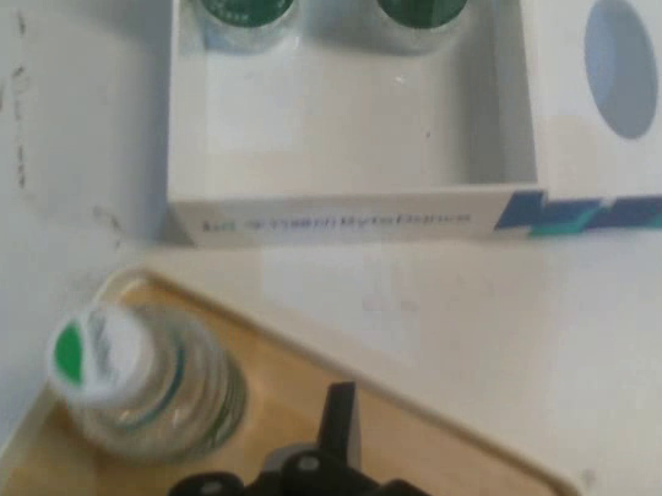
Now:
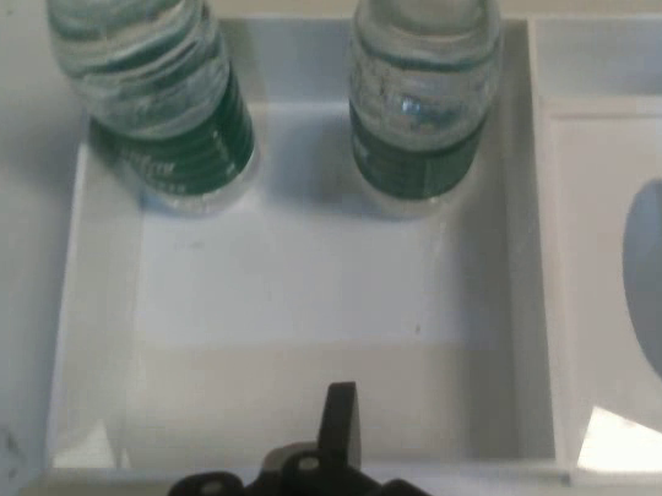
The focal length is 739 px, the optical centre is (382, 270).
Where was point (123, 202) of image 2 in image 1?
[197, 33]
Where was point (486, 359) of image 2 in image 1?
[481, 157]
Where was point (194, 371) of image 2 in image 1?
[255, 170]
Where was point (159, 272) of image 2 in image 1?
[223, 97]
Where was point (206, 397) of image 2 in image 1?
[266, 188]
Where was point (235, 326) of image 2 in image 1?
[285, 136]
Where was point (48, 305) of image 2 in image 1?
[136, 123]
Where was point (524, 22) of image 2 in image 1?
out of view
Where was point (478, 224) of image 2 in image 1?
[472, 58]
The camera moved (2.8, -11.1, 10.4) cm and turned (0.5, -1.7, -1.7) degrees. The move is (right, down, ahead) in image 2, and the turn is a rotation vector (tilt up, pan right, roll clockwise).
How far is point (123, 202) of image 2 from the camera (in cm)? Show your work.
In image 1: (197, 33)
Lens distortion: small
Without the rotation = (197, 33) rotated by (-0.5, 1.7, 1.7) degrees = (228, 37)
Parallax in y = 37 - 202 = -165 px
Pixels from centre = 37 - 270 = -233 px
Depth = (focal length * move down - pixels from centre * move ahead) / parallax = (739 * (-11.1) - (-233) * 10.4) / (-165) = (-8202.9 - (-2423.2)) / (-165) = -5779.7 / (-165) = 35.0 cm
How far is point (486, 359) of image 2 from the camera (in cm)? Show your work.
In image 1: (481, 157)
Lens distortion: small
Without the rotation = (481, 157) rotated by (-0.5, 1.7, 1.7) degrees = (507, 166)
Parallax in y = 166 - 359 = -193 px
Pixels from centre = 166 - 270 = -104 px
Depth = (focal length * move down - pixels from centre * move ahead) / parallax = (739 * (-11.1) - (-104) * 10.4) / (-193) = (-8202.9 - (-1081.6)) / (-193) = -7121.3 / (-193) = 36.9 cm
